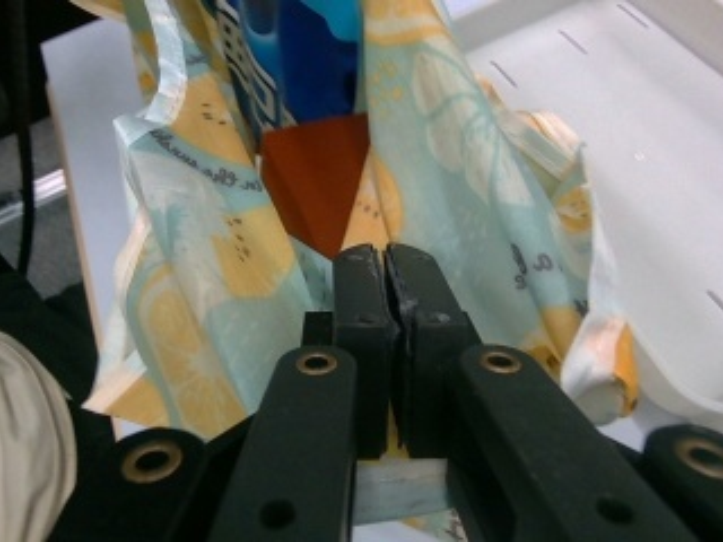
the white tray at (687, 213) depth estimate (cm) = 31.0
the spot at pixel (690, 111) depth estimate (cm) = 34.6
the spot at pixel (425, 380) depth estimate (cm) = 8.2
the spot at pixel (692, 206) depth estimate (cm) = 31.1
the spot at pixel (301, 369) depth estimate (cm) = 7.2
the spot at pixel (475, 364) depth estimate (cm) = 7.4
